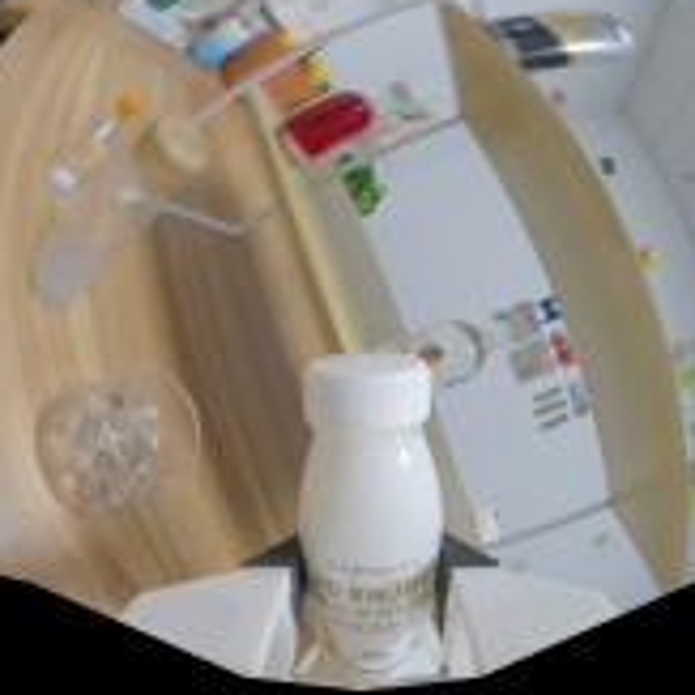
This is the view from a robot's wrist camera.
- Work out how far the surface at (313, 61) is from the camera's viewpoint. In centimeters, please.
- 59cm
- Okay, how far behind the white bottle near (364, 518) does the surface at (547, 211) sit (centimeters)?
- 14cm
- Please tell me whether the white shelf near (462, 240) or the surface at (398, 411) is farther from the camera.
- The white shelf near (462, 240)
